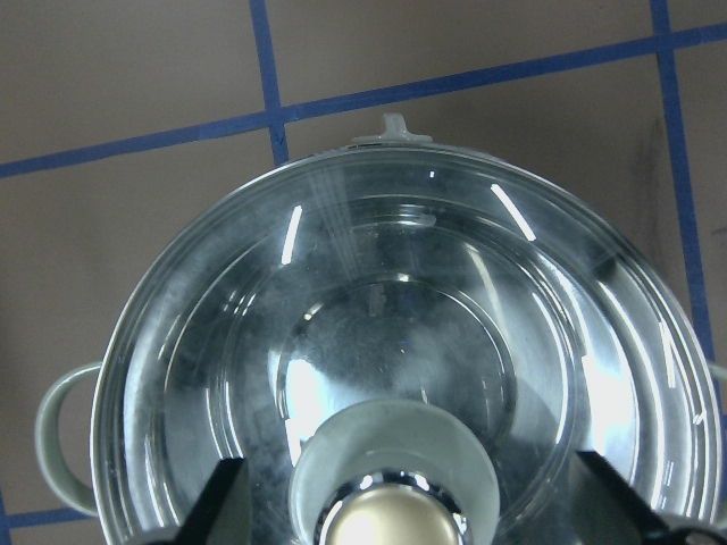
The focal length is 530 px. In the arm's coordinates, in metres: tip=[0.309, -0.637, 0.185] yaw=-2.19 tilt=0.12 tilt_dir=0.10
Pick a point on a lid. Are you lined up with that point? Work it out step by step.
Lid: pixel (574, 346)
Spot straight below the gripper: (408, 379)
Gap right in the picture ≈ 0.078 m
Gap up in the picture ≈ 0.023 m
Picture right, in the arm's axes = (cos(yaw), sin(yaw)) = (cos(-2.19), sin(-2.19)) = (-0.580, -0.814)
Picture up, in the arm's axes = (-sin(yaw), cos(yaw)) = (0.814, -0.580)
Move = gap right × picture right + gap up × picture up = 0.078 × (-0.580, -0.814) + 0.023 × (0.814, -0.580) = (-0.027, -0.077) m
Goal = tip + move = (0.309, -0.637) + (-0.027, -0.077) = (0.282, -0.714) m
Length of the move = √((-0.027)² + (-0.077)²) = 0.082 m
Lined up (within 0.02 m)? 0.082 ≥ 0.02, so no
